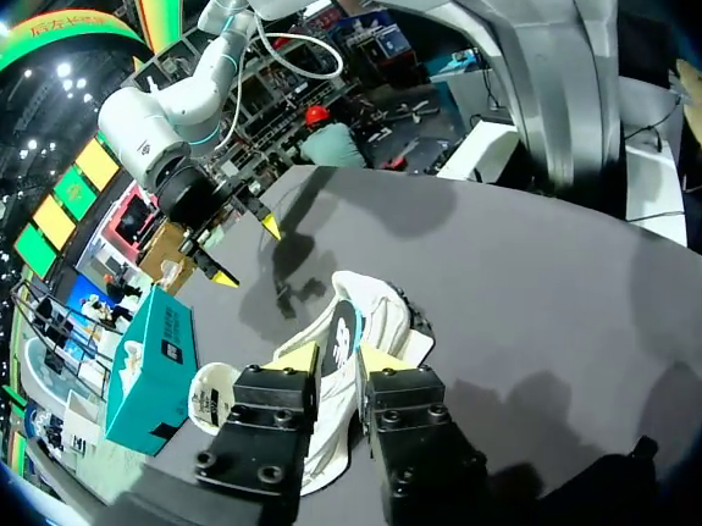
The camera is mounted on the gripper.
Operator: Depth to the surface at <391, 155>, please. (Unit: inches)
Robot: 87.1 inches.
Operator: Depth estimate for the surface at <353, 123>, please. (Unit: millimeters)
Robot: Roughly 2723 millimeters.
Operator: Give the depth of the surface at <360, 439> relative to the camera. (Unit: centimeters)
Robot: I'd say 23.4 centimeters.
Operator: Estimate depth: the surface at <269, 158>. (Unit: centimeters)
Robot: Roughly 220.5 centimeters from the viewpoint.
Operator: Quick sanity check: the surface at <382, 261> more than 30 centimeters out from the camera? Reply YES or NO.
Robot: YES
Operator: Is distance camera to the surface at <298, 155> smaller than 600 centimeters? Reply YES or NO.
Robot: YES
